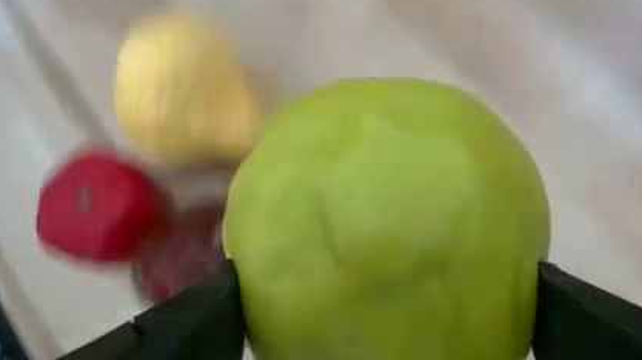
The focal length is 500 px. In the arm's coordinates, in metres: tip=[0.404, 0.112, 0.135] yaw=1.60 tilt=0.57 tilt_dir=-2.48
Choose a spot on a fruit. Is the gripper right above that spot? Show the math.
Fruit: at (388, 222)
Where the gripper would land: (386, 280)
Offset right in the image: about 0.007 m
Offset up in the image: about 0.012 m
Image right, in the arm's axes = (cos(yaw), sin(yaw)) = (cos(1.60), sin(1.60)) = (-0.029, 1.000)
Image up, in the arm's axes = (-sin(yaw), cos(yaw)) = (-1.000, -0.029)
Move = offset right * image right + offset up * image up = 0.007 * (-0.029, 1.000) + 0.012 * (-1.000, -0.029) = (-0.012, 0.007) m
Goal = tip + move = (0.404, 0.112) + (-0.012, 0.007) = (0.392, 0.119) m
Distance to move = sqrt((-0.012)^2 + 0.007^2) = 0.014 m
Lined up (within 0.02 m)? 0.014 < 0.02, so yes
